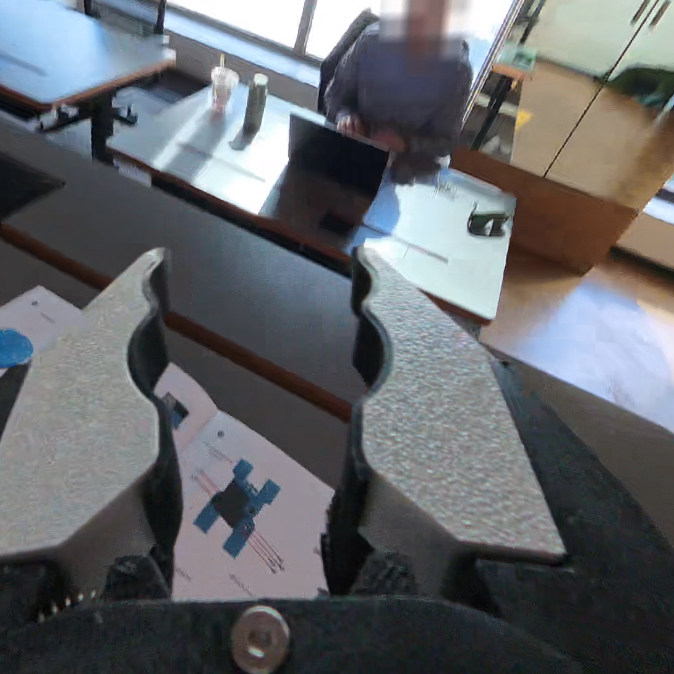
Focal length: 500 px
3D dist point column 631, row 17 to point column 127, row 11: 7 feet
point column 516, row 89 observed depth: 8 feet
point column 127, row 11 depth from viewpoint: 7 feet
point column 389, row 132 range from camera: 6 feet
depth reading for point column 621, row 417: 2 feet
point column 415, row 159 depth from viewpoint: 6 feet
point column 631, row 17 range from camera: 7 feet
